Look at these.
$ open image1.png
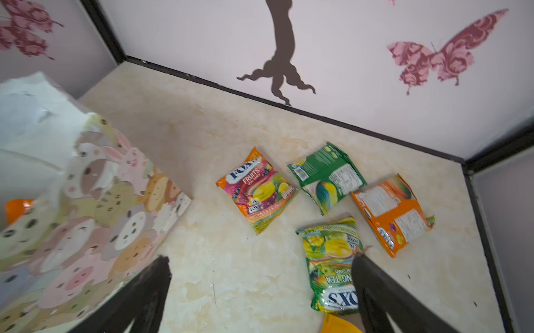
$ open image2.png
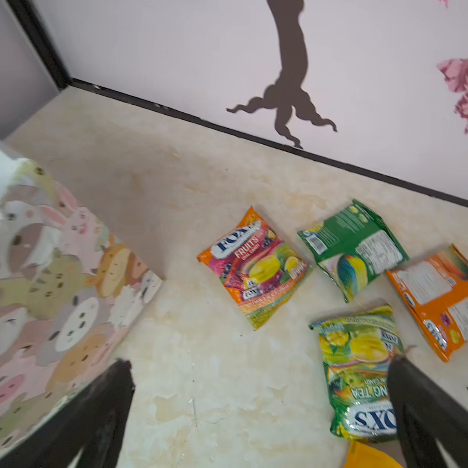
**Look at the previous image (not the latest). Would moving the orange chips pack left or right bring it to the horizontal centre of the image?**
left

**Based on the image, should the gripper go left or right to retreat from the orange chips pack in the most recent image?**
left

